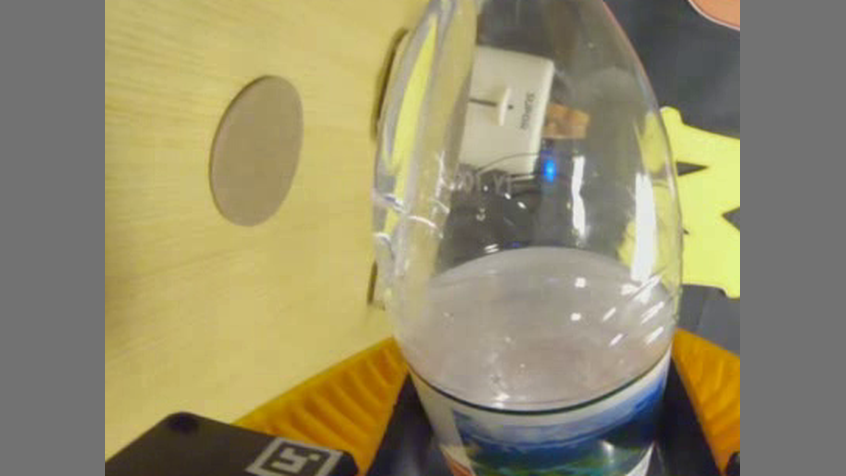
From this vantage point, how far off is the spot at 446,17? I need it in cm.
Roughly 8.4 cm.

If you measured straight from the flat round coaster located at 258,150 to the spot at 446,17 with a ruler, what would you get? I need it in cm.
approx 30.3 cm

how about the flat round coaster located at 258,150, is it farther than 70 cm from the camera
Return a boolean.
False

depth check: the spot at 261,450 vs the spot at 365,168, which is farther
It would be the spot at 365,168.

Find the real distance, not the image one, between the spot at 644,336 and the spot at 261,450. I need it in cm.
My estimate is 7.9 cm.

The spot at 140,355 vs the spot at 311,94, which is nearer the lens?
The spot at 140,355, I think.

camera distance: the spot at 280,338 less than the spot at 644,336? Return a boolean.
False

